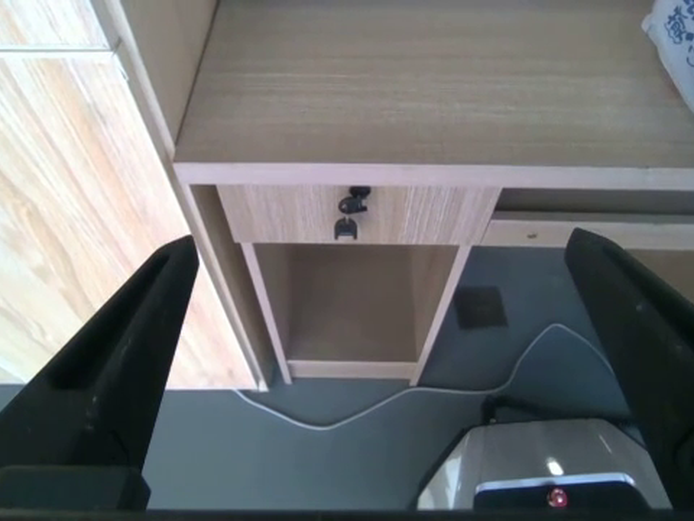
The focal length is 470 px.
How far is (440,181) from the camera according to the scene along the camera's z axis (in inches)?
17.91

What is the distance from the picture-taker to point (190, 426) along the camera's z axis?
3.253ft

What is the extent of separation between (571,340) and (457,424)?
1.138ft

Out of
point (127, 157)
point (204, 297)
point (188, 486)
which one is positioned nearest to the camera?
point (127, 157)

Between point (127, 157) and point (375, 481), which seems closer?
point (127, 157)

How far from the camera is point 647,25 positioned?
559 mm

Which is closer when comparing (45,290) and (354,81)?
(354,81)

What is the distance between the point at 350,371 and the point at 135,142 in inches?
27.83

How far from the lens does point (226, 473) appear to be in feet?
3.093

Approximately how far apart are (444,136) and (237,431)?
784mm

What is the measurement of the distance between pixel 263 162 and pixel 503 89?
266 mm

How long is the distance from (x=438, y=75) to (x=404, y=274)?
0.604m

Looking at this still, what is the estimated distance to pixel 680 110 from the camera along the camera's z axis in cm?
49.7

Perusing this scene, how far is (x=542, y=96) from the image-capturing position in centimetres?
50.2

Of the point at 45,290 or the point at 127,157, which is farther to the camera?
the point at 45,290

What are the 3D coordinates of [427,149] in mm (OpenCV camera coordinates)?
(75, -103, 451)

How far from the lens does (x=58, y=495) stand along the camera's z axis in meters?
0.063

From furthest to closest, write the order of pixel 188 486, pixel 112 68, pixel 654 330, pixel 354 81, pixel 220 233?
pixel 188 486
pixel 220 233
pixel 354 81
pixel 112 68
pixel 654 330

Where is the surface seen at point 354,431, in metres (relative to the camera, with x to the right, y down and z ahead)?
(0.017, 0.362, 0.993)

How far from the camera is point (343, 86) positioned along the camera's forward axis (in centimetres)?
49.8

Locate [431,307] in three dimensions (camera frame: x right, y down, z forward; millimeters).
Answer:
(142, 81, 800)

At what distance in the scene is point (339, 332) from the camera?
994mm

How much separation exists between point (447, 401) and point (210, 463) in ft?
1.684
